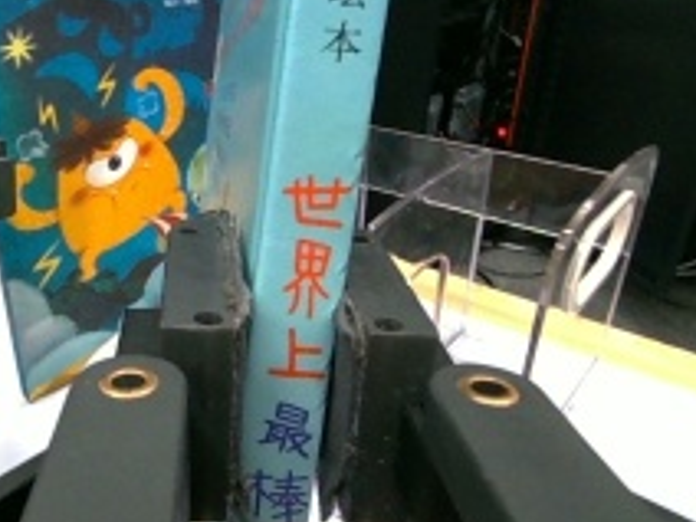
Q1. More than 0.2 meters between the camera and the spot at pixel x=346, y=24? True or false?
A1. false

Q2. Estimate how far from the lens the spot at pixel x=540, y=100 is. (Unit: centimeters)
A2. about 199.1 centimeters

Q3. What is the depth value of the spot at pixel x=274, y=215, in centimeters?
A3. about 8.0 centimeters

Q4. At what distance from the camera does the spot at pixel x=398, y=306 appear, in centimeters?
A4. about 8.6 centimeters

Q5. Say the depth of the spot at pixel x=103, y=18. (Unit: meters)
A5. about 0.328 meters

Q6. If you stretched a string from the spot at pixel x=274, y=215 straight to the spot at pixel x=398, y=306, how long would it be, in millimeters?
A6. about 18 millimeters

